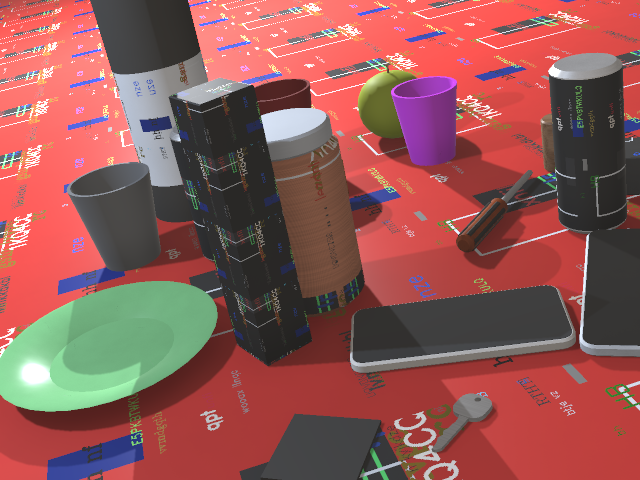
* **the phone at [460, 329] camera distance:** 572 mm
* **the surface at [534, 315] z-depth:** 571 mm
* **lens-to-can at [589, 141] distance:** 631 mm
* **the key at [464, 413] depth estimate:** 502 mm
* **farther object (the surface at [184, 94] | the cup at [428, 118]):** the cup at [428, 118]
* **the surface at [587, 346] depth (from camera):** 532 mm
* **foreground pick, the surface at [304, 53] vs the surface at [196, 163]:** the surface at [196, 163]
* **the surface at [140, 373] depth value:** 606 mm
